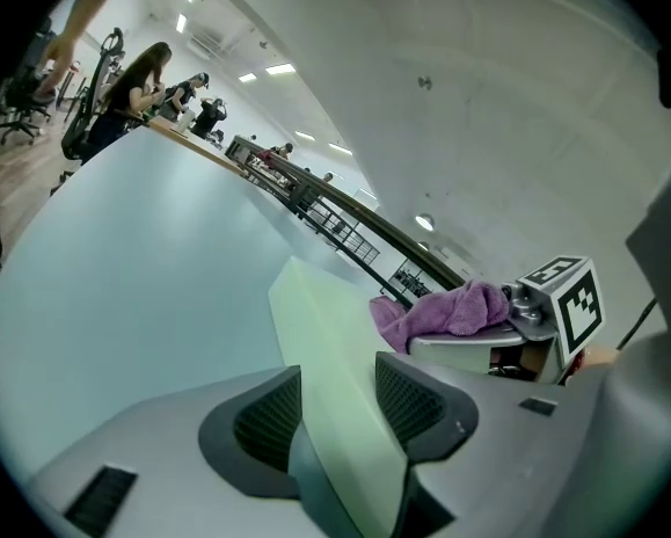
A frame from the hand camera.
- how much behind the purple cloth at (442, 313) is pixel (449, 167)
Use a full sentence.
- The camera's distance to pixel (449, 167) is greater than its distance to the purple cloth at (442, 313) by 285.2 cm.
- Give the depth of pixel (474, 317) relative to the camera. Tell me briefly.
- The scene depth at pixel (474, 317) is 13.0 cm.
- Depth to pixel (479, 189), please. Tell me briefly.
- The z-distance from the camera to pixel (479, 189) is 289.1 cm.
